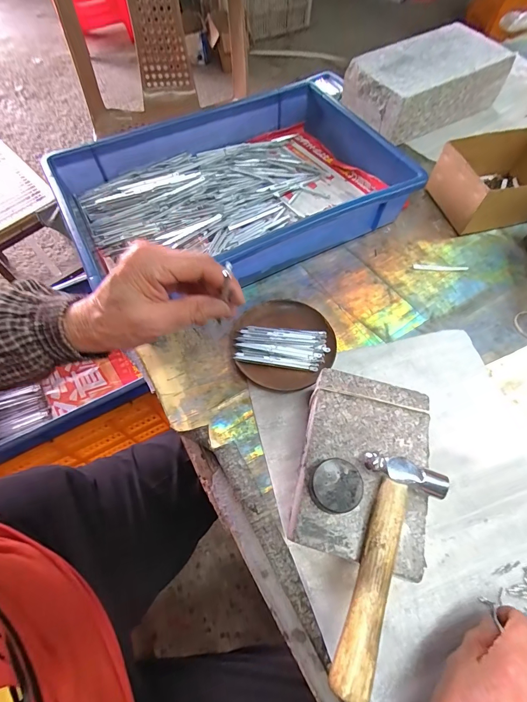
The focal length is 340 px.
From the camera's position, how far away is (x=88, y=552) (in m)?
0.355

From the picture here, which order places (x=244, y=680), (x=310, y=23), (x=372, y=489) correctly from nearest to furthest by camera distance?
(x=372, y=489) → (x=244, y=680) → (x=310, y=23)

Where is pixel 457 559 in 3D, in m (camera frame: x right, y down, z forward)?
(0.171, 0.185, 0.302)

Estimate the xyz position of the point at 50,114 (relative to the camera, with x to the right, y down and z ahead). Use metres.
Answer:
(-1.003, -1.112, 1.607)

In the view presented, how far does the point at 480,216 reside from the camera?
0.456 m

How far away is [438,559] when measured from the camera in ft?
0.988

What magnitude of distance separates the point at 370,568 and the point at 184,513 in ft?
0.790

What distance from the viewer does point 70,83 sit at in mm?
1607

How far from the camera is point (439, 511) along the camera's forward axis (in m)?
0.314

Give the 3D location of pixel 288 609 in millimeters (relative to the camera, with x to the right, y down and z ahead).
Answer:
(20, 216, 285)

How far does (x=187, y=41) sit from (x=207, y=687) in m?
1.935

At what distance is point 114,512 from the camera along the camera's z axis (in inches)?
15.02

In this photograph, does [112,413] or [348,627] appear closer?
[348,627]

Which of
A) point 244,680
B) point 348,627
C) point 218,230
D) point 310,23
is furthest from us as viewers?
point 310,23

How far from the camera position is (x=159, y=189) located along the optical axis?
1.611 feet

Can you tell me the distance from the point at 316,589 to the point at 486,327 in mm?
345

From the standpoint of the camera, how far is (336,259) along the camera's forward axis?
46.8cm

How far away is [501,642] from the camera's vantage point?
0.224 metres

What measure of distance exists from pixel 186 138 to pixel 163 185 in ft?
0.274

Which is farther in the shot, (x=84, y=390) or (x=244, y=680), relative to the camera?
(x=84, y=390)

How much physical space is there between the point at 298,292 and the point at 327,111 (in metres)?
0.318

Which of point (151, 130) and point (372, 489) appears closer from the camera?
point (372, 489)

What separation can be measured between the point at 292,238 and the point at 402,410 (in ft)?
0.744
